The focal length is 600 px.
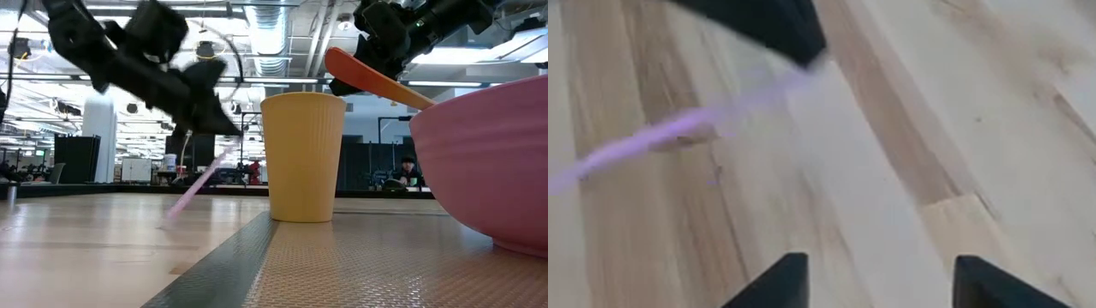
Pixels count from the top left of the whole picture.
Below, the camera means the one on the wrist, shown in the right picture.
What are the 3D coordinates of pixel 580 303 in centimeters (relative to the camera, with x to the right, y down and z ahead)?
(-11.5, 7.1, 28.5)

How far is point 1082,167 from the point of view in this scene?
34.6cm

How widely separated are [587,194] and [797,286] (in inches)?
10.51

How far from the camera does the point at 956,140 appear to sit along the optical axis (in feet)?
1.18

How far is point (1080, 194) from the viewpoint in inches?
13.03

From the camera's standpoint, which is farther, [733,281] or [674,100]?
[674,100]

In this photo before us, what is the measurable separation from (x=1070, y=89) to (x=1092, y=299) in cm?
16.1

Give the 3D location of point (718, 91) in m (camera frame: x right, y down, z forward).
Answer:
(-0.065, -0.039, 0.385)

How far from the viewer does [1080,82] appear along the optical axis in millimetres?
399

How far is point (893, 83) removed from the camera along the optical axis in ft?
1.29

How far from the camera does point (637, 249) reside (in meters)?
0.31

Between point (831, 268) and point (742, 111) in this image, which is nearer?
point (831, 268)

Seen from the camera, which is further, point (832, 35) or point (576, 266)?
point (832, 35)

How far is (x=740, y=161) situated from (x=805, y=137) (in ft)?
0.14

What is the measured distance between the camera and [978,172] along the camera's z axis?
0.34 m

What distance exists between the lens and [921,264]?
0.30 meters

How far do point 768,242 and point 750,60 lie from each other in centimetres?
14.7

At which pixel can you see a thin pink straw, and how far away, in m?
(604, 157), 0.347 m
